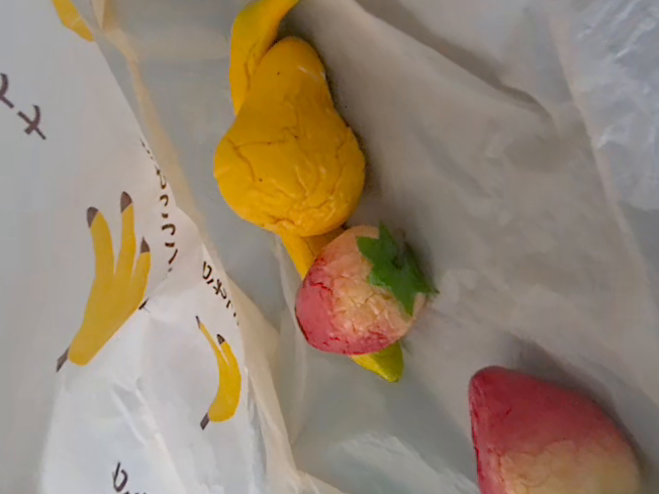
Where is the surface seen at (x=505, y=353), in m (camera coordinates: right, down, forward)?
(0.064, 0.036, 0.262)

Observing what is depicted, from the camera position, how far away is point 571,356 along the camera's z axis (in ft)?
0.74

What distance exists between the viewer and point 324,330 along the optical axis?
0.30m

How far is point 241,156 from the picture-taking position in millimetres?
289

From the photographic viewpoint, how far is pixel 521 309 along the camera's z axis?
242mm

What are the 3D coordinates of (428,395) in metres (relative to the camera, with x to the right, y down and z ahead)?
(0.044, 0.063, 0.322)

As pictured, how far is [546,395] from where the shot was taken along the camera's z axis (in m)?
0.23

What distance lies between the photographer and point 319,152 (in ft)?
0.94

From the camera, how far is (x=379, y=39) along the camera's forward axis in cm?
25.1

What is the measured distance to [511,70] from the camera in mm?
206

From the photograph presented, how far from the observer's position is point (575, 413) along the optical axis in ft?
0.74

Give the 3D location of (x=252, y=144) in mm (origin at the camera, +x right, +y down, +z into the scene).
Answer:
(-34, -42, 289)
